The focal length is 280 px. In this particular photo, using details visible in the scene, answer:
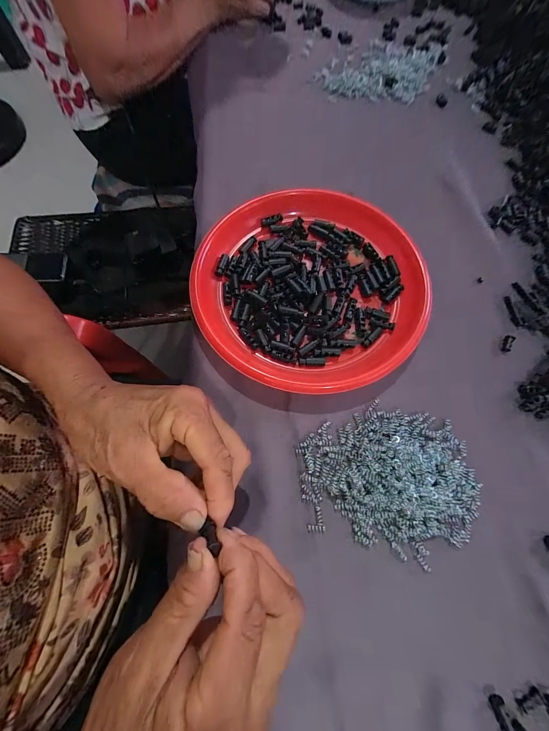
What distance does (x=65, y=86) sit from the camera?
17.79 inches

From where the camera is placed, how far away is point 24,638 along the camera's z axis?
17.4 centimetres

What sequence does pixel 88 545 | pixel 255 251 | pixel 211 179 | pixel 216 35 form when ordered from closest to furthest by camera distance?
pixel 88 545, pixel 255 251, pixel 216 35, pixel 211 179

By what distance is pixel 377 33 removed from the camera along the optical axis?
1.521ft

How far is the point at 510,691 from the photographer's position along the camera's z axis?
0.19 m

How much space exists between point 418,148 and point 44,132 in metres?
1.65

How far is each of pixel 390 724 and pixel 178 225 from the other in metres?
0.65

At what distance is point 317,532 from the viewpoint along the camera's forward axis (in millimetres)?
219

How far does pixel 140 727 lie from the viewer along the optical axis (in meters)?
0.11

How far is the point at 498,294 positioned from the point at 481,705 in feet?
1.10

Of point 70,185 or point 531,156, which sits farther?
point 70,185

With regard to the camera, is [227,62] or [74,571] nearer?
[74,571]

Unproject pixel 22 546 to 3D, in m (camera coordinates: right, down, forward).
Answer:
(-0.163, 0.117, 0.180)

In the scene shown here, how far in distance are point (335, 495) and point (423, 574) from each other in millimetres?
84

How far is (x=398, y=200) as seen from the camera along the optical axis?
558mm

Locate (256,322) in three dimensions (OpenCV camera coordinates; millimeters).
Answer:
(-18, -42, 271)

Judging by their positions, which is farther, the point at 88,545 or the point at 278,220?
the point at 278,220

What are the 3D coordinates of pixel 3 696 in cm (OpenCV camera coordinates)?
(-16.2, 19.8, 16.6)

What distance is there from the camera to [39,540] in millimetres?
190

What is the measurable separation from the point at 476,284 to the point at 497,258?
0.127ft

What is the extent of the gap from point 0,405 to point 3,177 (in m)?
1.88

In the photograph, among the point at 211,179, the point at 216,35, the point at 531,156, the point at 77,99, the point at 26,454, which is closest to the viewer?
the point at 26,454

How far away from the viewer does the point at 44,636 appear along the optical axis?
0.614 feet
